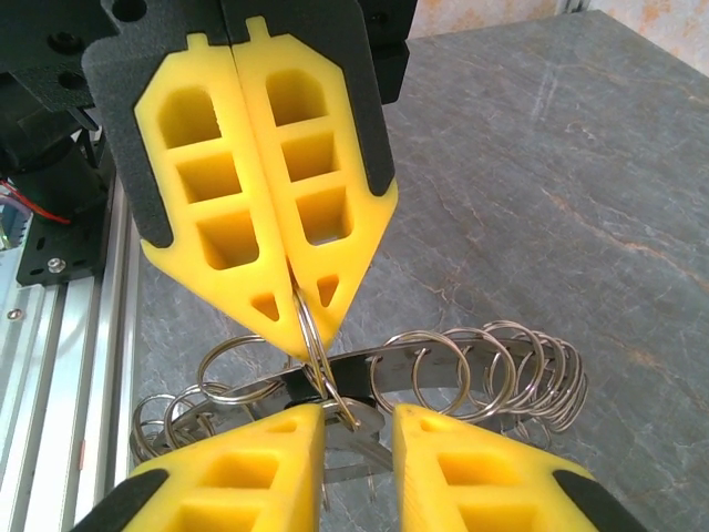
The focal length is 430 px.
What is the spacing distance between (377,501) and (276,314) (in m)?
0.219

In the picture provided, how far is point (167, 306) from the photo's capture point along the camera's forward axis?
35.6 centimetres

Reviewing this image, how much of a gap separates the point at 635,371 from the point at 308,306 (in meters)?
0.309

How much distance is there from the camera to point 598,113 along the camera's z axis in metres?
0.512

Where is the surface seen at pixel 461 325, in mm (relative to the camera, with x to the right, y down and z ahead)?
(80, 49, 337)

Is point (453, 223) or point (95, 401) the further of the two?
point (453, 223)

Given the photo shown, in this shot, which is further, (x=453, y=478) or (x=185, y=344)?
(x=185, y=344)

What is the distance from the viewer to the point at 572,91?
544mm

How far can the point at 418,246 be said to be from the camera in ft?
1.276

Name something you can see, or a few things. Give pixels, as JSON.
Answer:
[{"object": "small ring", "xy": [308, 334]}]

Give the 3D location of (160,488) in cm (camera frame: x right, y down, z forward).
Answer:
(-2.8, 3.1, 6.0)

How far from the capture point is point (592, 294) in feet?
1.151

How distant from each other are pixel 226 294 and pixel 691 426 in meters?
0.331

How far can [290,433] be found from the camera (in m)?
0.075

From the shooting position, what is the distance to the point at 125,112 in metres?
0.080

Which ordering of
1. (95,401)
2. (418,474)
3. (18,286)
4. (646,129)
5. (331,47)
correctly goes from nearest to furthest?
(418,474), (331,47), (95,401), (18,286), (646,129)

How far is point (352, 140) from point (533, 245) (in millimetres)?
336

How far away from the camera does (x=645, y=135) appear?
481 mm
